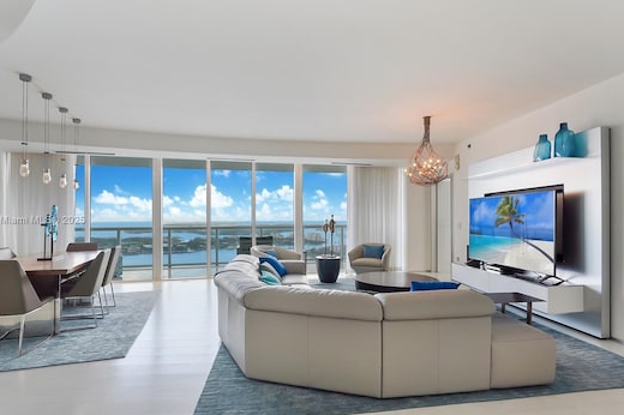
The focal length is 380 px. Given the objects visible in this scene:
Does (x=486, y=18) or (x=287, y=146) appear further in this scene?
(x=287, y=146)

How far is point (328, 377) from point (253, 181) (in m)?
5.69

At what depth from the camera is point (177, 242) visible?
7.53m

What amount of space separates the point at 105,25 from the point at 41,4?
0.38 meters

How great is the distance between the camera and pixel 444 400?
95.3 inches

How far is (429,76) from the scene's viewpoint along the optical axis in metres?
3.71

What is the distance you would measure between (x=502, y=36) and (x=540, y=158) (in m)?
1.89

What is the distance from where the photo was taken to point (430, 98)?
442cm

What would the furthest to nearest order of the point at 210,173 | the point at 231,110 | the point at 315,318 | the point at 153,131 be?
the point at 210,173 > the point at 153,131 > the point at 231,110 > the point at 315,318

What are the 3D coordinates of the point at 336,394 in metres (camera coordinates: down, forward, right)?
(1.26, 2.51, 0.17)

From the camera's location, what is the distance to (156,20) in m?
2.70

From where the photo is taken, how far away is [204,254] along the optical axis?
7.58 m

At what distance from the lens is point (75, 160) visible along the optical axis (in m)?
6.71

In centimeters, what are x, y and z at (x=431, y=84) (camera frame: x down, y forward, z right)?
(-127, 395, 123)

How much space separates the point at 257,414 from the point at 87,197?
6.19m

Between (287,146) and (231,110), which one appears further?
(287,146)

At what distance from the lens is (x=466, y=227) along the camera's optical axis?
6513 mm

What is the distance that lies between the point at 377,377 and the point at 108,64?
11.3 feet

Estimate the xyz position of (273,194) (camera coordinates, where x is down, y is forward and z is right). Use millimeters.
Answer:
(-261, 8078, -827)

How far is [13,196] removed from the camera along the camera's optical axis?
252 inches

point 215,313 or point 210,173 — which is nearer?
point 215,313

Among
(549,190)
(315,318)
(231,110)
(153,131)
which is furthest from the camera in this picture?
(153,131)

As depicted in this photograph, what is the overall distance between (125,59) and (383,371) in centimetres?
329
